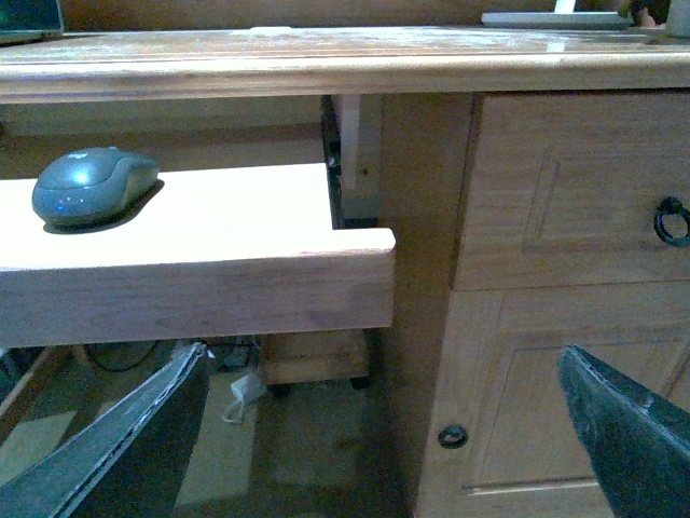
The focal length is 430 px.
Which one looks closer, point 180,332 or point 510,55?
point 180,332

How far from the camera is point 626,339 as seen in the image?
514 millimetres

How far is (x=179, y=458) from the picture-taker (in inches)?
3.41

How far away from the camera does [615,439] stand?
83mm

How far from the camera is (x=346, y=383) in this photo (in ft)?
3.52

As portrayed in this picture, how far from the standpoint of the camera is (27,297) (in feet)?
0.67

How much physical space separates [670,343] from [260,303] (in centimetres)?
54.5

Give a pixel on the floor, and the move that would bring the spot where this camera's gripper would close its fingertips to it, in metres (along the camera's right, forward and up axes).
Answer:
(229, 445), offset (-0.261, 0.829, -0.371)

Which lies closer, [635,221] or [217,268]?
[217,268]

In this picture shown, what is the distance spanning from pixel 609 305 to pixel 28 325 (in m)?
0.53

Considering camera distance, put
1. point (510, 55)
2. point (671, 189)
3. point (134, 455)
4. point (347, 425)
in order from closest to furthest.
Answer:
point (134, 455) < point (510, 55) < point (671, 189) < point (347, 425)

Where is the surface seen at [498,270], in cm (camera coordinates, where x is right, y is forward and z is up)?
(15.8, 44.1, -0.6)

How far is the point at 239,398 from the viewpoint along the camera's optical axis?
3.362ft

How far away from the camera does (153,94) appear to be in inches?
12.66

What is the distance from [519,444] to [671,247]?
33.1 cm

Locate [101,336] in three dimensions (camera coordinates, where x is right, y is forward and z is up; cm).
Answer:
(-12.4, 21.7, -3.7)

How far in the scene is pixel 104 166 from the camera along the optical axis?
26.4 cm

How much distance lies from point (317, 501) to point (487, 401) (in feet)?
1.49
